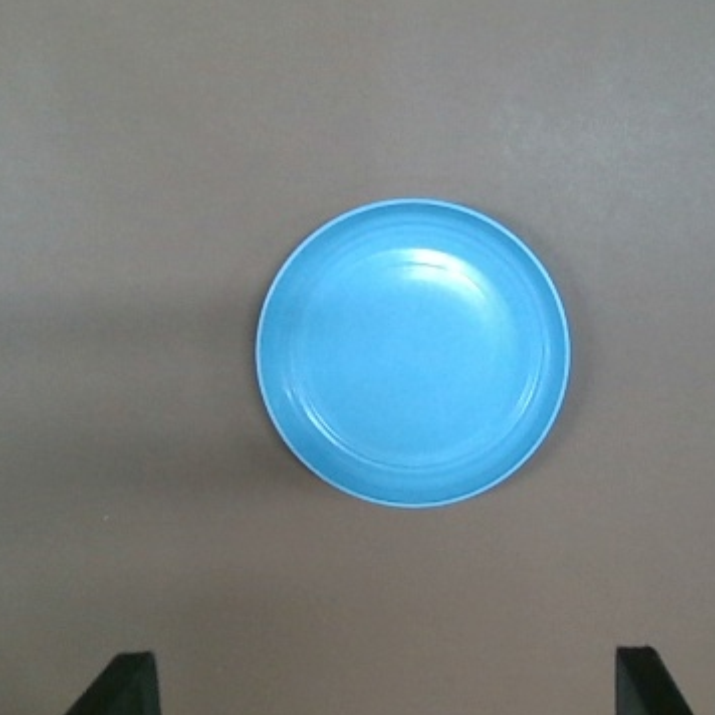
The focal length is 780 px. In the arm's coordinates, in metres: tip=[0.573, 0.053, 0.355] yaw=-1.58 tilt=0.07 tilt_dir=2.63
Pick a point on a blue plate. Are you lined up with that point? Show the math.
Blue plate: at (416, 334)
Where the gripper would land: (436, 372)
Gap right in the image ≈ -0.013 m
Gap up in the image ≈ 0.025 m
Image right, in the arm's axes = (cos(yaw), sin(yaw)) = (cos(-1.58), sin(-1.58)) = (-0.009, -1.000)
Image up, in the arm's axes = (-sin(yaw), cos(yaw)) = (1.000, -0.009)
Move = gap right · image right + gap up · image up = -0.013 · (-0.009, -1.000) + 0.025 · (1.000, -0.009) = (0.025, 0.013) m
Target = tip + move = (0.573, 0.053) + (0.025, 0.013) = (0.598, 0.066) m
Distance to move = √(0.025² + 0.013²) = 0.028 m
Lined up (within 0.02 m)? 0.028 ≥ 0.02, so no
